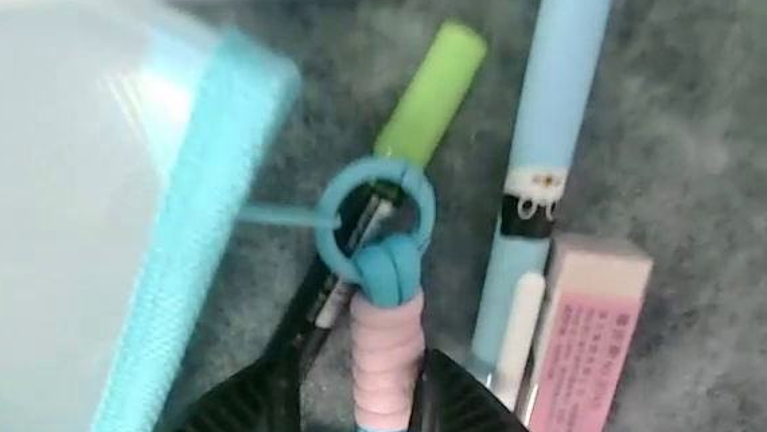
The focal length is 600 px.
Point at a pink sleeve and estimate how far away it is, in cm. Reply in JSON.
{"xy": [389, 355], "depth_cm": 12.1}
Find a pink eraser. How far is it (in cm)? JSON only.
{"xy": [592, 355], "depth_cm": 12.4}
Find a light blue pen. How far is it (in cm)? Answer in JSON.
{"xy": [552, 152], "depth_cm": 11.4}
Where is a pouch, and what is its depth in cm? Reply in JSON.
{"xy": [55, 220], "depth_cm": 12.5}
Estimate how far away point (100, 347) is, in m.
0.135
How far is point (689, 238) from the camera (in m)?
0.124
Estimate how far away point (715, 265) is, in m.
0.125
